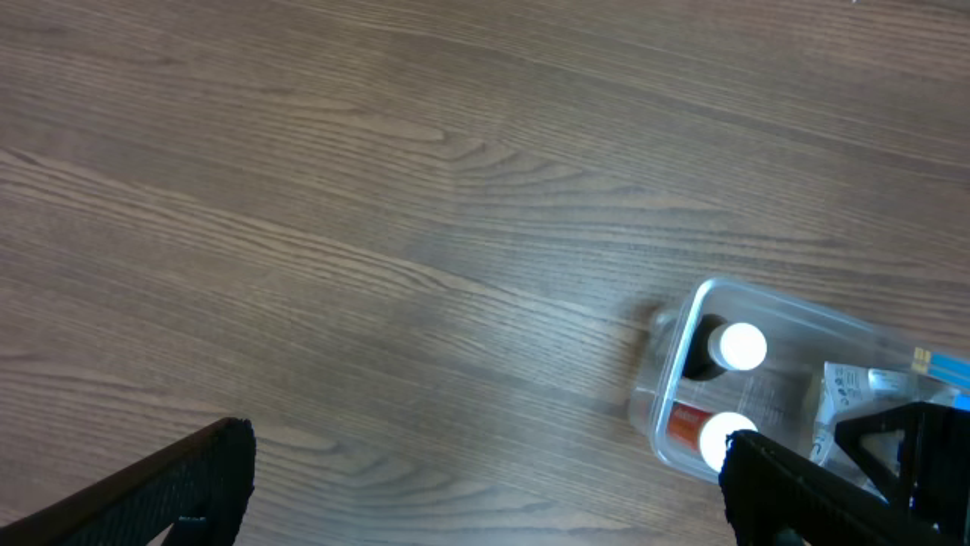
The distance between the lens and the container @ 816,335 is 43 cm.
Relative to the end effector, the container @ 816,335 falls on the right.
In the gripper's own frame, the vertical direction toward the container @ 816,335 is down.
